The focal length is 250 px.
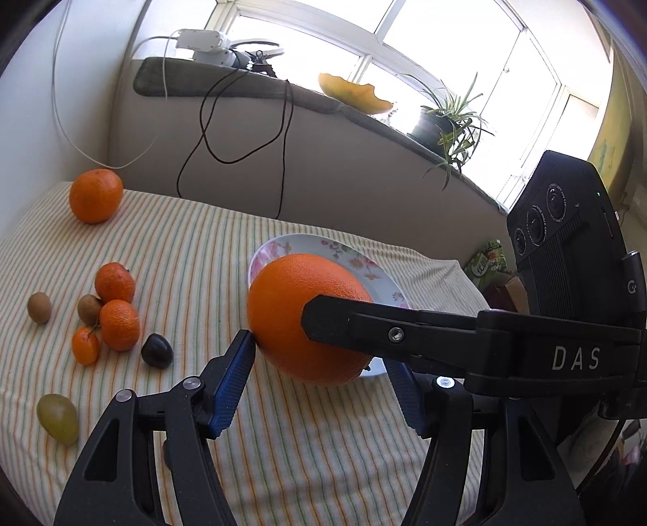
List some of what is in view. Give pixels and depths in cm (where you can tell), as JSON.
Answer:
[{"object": "white floral plate", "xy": [364, 259], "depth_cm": 30.1}, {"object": "green grape", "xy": [59, 419]}, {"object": "large orange", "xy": [296, 314]}, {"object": "dark plum", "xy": [157, 350], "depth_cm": 13.7}]

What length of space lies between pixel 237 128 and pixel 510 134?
1.91 metres

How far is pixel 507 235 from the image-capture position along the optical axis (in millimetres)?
767

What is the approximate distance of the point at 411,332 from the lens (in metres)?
0.06

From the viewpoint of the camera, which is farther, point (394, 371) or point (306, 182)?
point (306, 182)

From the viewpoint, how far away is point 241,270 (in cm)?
24.8

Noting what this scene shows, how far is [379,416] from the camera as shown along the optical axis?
179 millimetres

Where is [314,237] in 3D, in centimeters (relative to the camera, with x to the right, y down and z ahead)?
(-0.5, -3.7, 29.0)

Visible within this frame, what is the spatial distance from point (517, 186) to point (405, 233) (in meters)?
1.76

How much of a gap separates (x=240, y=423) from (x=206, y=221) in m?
0.23

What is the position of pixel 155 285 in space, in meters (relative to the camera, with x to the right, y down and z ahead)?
(-0.147, 0.015, 0.189)

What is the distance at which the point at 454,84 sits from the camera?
3.332 feet

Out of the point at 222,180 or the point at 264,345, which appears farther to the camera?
the point at 222,180

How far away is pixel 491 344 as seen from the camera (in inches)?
1.48

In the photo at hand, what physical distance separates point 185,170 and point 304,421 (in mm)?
483

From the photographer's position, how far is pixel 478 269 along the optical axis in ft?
2.60

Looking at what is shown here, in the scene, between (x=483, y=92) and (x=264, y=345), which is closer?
(x=264, y=345)

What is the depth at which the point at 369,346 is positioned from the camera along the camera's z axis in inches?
2.78
